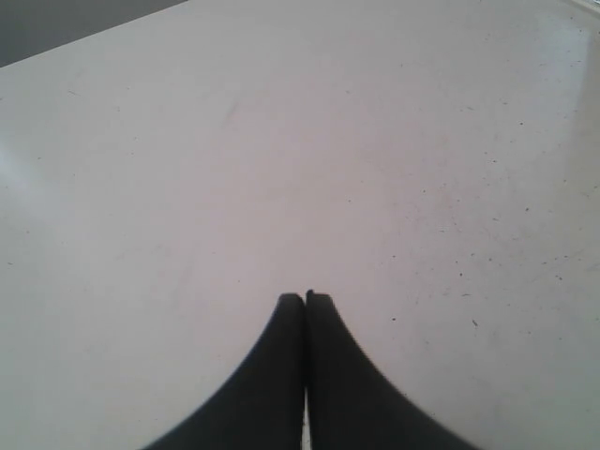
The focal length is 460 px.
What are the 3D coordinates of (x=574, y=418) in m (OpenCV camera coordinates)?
(0.119, 0.092, 0.201)

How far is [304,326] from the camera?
96 mm

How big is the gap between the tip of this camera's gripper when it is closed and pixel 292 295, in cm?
15.6

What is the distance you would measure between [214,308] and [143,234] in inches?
3.77

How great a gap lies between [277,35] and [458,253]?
0.351 meters

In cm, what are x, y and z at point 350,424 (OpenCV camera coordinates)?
(0.7, 3.0, 6.4)

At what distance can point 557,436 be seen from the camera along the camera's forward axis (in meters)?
0.198

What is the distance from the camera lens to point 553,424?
20.2 cm

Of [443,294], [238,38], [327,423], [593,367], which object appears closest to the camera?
[327,423]

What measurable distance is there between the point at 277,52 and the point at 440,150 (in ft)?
0.775

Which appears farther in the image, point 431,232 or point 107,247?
point 107,247

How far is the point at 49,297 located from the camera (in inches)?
12.55

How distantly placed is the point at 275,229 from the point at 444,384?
144 millimetres

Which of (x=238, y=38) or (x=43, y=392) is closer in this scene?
(x=43, y=392)

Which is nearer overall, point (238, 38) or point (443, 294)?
point (443, 294)

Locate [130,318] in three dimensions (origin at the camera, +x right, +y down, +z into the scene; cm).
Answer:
(-10.5, 7.1, 29.0)

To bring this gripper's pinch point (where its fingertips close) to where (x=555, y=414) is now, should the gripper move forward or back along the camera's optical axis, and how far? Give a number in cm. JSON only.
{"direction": "forward", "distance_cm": 8.4}

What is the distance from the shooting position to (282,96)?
42.9cm

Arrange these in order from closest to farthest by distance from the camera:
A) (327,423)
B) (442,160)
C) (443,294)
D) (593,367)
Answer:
(327,423), (593,367), (443,294), (442,160)

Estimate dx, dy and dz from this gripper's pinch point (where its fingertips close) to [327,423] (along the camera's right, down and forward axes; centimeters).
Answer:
(0.2, -0.1, -5.5)

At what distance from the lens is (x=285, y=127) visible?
1.295 feet

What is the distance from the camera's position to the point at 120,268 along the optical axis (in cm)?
32.2

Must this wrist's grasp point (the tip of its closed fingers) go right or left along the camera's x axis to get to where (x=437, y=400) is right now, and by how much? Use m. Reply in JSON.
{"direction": "right", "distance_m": 0.063}

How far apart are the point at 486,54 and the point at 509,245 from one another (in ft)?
0.680

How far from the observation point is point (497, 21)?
1.424ft

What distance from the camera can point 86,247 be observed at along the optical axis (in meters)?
0.346

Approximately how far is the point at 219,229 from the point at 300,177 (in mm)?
71
